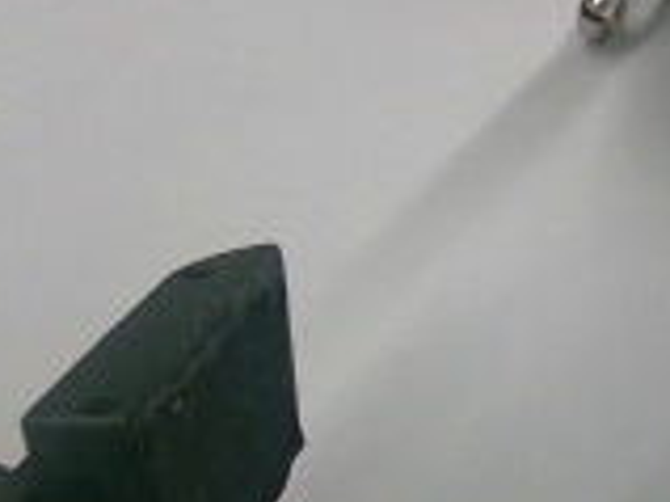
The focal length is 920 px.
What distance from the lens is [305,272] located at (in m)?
0.191

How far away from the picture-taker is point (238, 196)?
0.696 feet

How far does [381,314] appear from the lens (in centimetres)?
17.8

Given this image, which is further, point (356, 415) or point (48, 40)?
point (48, 40)

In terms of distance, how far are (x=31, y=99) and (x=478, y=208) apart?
0.420ft

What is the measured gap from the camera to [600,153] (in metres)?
0.191

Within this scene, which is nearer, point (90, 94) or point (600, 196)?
point (600, 196)

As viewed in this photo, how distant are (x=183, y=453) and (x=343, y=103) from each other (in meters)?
0.153

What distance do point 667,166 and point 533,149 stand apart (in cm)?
3.0

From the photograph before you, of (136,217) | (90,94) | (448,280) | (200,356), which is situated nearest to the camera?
(200,356)

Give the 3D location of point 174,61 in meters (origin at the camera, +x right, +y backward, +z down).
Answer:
(-0.039, -0.254, -0.048)

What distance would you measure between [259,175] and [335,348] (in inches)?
2.17

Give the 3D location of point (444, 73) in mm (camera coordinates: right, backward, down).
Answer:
(27, -224, -42)

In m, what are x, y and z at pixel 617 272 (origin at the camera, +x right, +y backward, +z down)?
(0.053, -0.169, 0.004)

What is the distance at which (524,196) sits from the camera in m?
0.189

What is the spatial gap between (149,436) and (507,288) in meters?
0.108

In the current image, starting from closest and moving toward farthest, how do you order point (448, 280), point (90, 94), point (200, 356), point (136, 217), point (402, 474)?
point (200, 356) → point (402, 474) → point (448, 280) → point (136, 217) → point (90, 94)

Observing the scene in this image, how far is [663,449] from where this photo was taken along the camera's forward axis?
141mm

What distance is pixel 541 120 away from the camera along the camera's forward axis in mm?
203

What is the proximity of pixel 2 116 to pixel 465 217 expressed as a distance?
12.9 cm

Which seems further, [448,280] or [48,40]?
[48,40]

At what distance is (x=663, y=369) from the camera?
0.496ft

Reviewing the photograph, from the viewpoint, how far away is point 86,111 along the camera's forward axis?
0.248 metres
